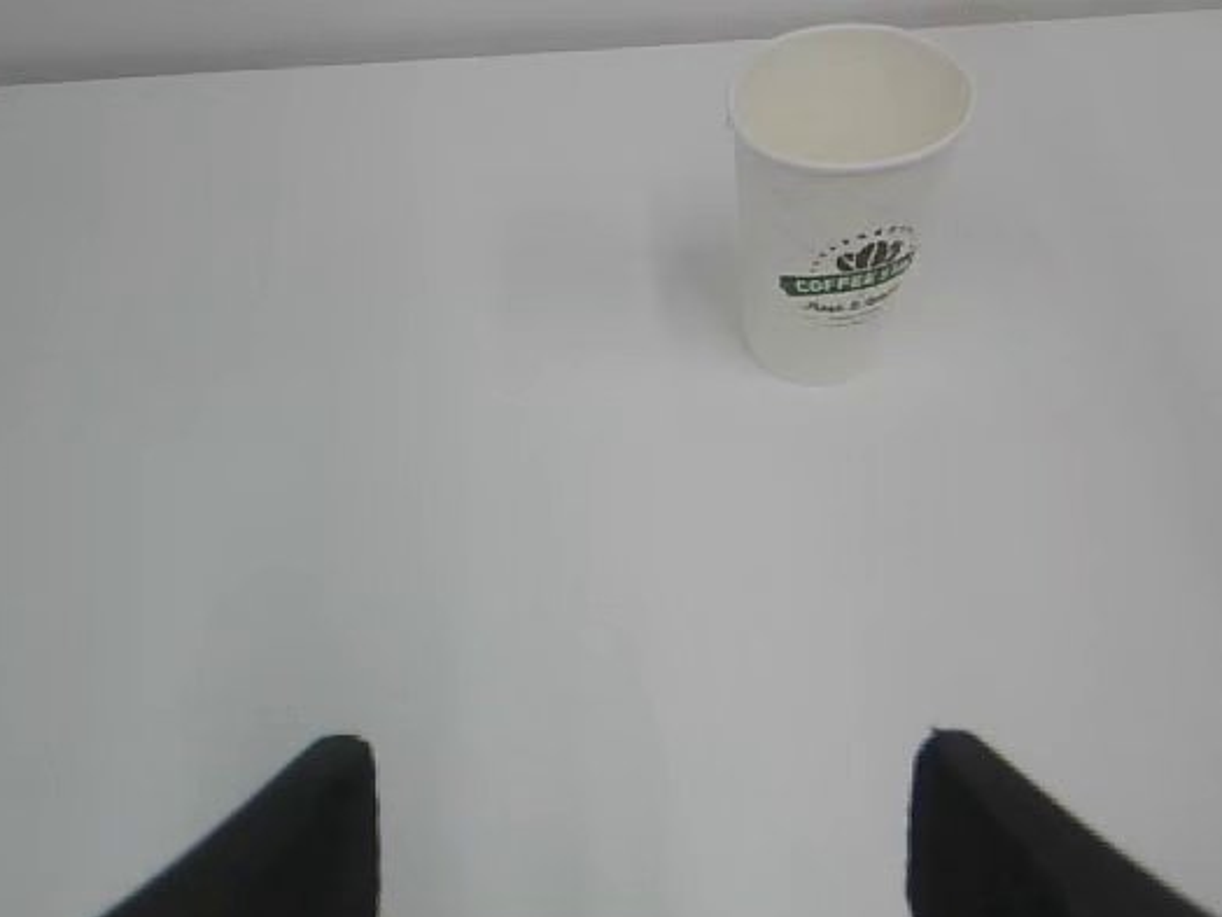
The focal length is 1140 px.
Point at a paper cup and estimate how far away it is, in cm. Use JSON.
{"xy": [847, 201], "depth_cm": 38.8}
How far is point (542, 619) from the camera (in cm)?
41.1
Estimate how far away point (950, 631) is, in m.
0.404
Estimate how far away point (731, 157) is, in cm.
57.0
